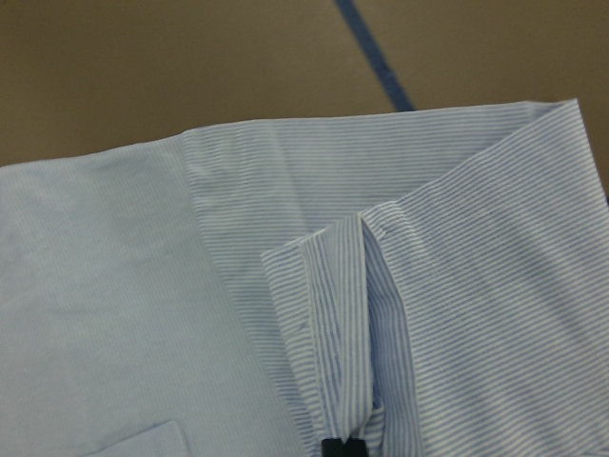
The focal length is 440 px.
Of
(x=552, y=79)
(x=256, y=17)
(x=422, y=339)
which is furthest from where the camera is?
(x=256, y=17)

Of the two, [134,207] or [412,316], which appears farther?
[134,207]

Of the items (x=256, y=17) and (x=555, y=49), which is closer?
(x=555, y=49)

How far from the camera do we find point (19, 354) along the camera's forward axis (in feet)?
0.971

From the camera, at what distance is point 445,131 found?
0.255 metres

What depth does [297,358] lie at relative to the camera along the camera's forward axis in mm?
201

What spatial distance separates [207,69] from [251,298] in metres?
0.152

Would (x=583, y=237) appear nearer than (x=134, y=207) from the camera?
Yes

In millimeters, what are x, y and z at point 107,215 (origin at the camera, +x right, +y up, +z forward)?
(-132, 8, 293)

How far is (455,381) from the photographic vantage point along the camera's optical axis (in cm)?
21.3

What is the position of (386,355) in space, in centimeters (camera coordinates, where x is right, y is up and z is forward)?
(3.7, -5.8, 20.0)

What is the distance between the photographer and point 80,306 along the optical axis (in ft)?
0.951

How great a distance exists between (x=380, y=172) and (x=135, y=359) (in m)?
0.192

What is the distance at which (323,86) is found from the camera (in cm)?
27.2

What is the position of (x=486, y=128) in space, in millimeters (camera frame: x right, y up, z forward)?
(103, 56, 250)

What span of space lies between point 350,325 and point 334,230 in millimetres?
50

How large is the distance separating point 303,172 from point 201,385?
0.143m

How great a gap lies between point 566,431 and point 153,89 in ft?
1.009

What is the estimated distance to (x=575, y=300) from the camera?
0.221 meters

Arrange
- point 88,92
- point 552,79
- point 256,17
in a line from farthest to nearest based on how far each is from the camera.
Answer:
point 88,92, point 256,17, point 552,79

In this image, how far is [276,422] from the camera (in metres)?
0.254

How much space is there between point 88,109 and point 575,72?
30.6 cm

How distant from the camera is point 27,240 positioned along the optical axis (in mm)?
304
